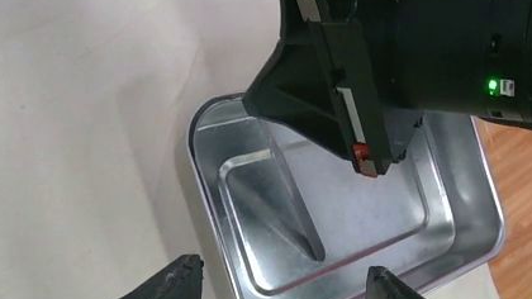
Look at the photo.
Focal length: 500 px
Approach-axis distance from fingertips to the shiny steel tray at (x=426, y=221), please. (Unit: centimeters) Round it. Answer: 18
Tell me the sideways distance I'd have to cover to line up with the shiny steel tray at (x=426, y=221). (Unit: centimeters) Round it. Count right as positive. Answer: 11
